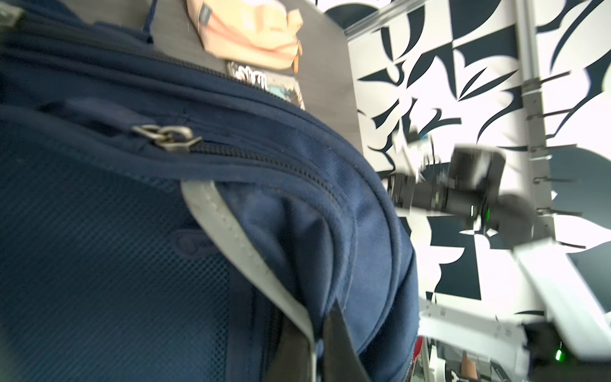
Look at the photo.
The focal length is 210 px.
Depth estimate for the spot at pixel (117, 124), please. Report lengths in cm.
7.1
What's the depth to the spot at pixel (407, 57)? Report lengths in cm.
70.6
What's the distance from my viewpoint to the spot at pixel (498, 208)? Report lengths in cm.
31.2
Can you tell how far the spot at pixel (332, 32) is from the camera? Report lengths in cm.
65.6
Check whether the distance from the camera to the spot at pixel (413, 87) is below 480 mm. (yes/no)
no
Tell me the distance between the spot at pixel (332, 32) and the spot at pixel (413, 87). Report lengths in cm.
31.2
